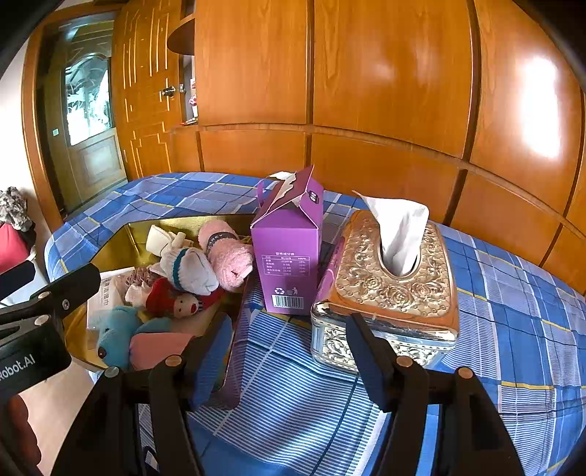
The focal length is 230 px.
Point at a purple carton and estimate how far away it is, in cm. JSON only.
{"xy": [289, 253], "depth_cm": 20.2}
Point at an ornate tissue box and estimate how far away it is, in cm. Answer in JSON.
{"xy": [396, 289], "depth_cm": 15.1}
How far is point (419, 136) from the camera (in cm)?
38.2
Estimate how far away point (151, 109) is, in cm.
105.6
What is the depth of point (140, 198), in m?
0.559
